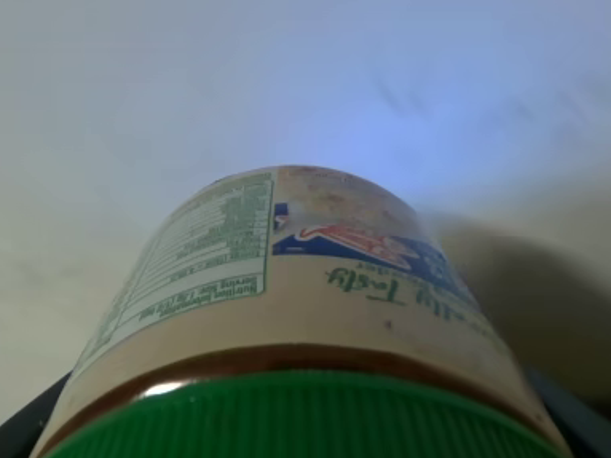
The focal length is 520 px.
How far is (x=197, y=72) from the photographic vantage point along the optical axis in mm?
174

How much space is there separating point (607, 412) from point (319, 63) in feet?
0.642

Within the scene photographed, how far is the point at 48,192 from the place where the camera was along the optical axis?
0.218 meters

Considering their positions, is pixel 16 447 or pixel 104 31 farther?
pixel 104 31

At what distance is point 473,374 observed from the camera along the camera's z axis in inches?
2.47

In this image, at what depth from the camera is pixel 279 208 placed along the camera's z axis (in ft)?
0.283

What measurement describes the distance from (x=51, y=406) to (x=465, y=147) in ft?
0.476

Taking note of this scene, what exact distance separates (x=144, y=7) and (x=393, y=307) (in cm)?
14.2

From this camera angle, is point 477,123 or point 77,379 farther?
point 477,123

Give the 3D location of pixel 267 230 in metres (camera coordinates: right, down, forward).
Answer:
(-0.006, 0.000, 0.080)

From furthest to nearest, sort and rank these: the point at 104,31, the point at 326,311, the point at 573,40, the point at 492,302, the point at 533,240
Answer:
1. the point at 492,302
2. the point at 533,240
3. the point at 104,31
4. the point at 573,40
5. the point at 326,311

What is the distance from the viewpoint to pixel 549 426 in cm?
6.6

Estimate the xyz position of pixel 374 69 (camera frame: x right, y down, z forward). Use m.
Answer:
(0.022, -0.051, 0.164)

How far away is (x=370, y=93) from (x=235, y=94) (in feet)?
0.152

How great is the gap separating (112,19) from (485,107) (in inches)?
4.95

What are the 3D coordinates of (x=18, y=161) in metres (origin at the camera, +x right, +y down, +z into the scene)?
(-0.120, -0.028, 0.210)

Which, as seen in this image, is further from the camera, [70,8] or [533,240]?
[533,240]

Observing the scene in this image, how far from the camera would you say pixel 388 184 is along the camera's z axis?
0.617ft

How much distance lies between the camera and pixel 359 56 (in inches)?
6.37

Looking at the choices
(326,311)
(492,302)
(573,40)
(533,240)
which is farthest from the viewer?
(492,302)

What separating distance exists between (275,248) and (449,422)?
3.3cm

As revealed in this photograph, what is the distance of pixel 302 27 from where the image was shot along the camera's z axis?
0.159m

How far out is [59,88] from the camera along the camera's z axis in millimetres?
186
